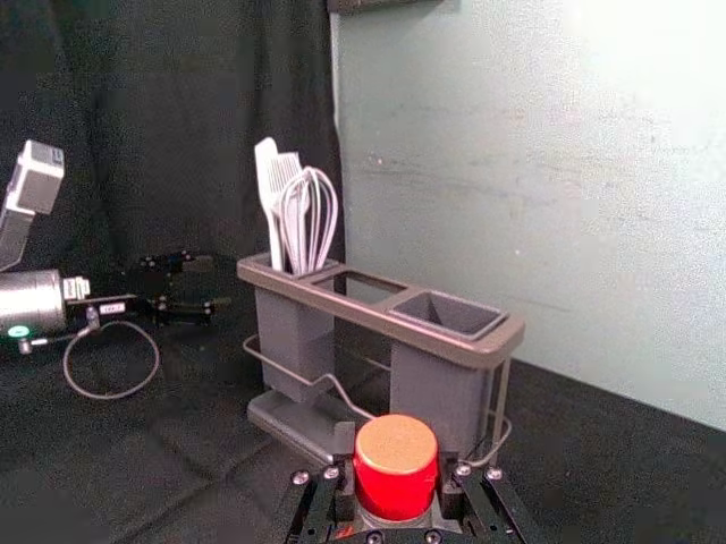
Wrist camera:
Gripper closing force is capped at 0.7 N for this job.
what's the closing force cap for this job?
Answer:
The closing force cap is 0.7 N.
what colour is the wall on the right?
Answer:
It's a pale grey-green.
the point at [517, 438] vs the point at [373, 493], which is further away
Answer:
The point at [517, 438]
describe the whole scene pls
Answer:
A utensil holder with a brown frame and dark grey bins stands on a black cloth, with a whisk and other light-coloured utensils in its left bin. Black fabric hangs behind it on the left and a pale wall is on the right. A robot arm with a gripper reaches in from the left, and a red cylindrical object sits in the gripper at the bottom.
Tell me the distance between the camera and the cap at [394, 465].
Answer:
13.3 cm
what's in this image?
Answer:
A gripper at the bottom of the frame with a red cylindrical object between its jaws, facing a utensil rack, with another robot arm off to the left.
